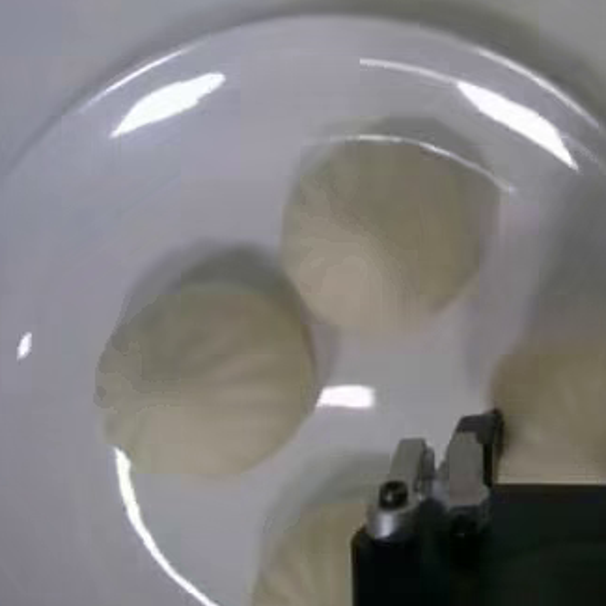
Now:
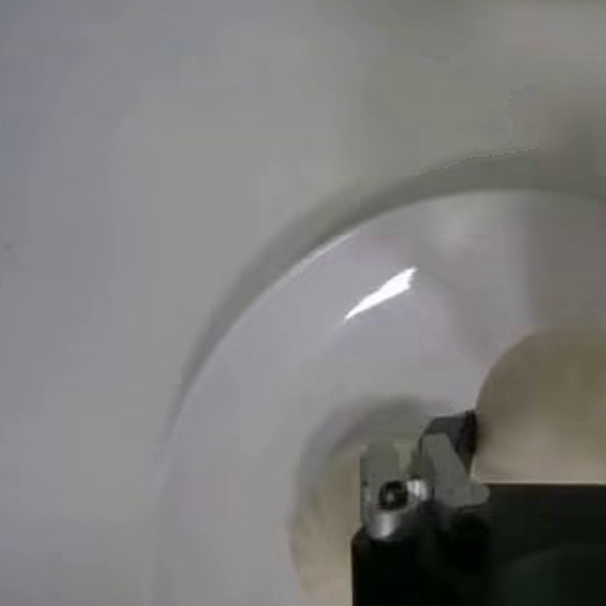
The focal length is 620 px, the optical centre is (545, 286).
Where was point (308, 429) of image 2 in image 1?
[131, 276]
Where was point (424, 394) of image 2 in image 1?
[265, 247]
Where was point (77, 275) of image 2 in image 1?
out of view
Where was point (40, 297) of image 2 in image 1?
out of view
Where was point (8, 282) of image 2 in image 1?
out of view
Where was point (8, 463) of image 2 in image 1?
out of view
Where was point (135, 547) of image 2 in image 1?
out of view
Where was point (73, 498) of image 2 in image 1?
out of view
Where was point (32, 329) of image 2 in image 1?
out of view
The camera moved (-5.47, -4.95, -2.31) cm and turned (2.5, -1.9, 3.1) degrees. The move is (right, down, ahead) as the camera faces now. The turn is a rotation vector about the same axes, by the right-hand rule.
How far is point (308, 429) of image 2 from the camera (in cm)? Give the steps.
Match in image 1: (131, 276)
Lens distortion: small
Without the rotation = (131, 276) rotated by (-2.5, 1.9, -3.1) degrees = (160, 324)
Disparity in x = 160 - 308 = -148 px
Pixels from centre = 160 - 545 = -385 px
Depth = (focal length * move right - pixels from centre * move ahead) / disparity = (620 * (-5.47) - (-385) * (-2.31)) / (-148) = (-3391.4 - 889.35) / (-148) = -4280.75 / (-148) = 28.9 cm
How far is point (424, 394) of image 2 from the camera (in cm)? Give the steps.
Match in image 1: (265, 247)
Lens distortion: small
Without the rotation = (265, 247) rotated by (-2.5, 1.9, -3.1) degrees = (289, 289)
Disparity in x = 289 - 424 = -135 px
Pixels from centre = 289 - 545 = -256 px
Depth = (focal length * move right - pixels from centre * move ahead) / disparity = (620 * (-5.47) - (-256) * (-2.31)) / (-135) = (-3391.4 - 591.36) / (-135) = -3982.76 / (-135) = 29.5 cm
